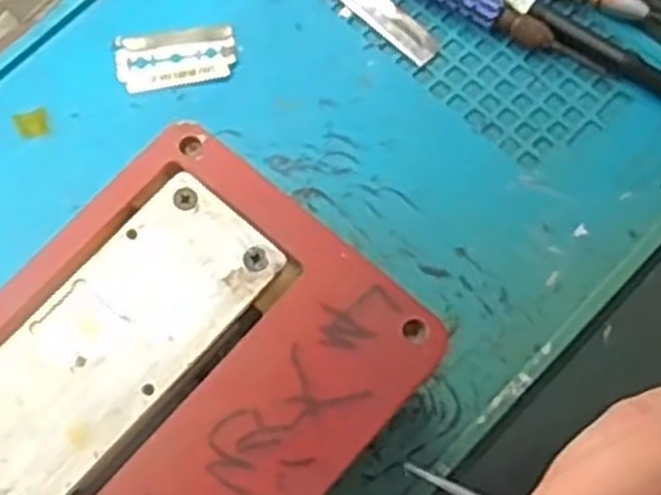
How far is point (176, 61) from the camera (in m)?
0.323
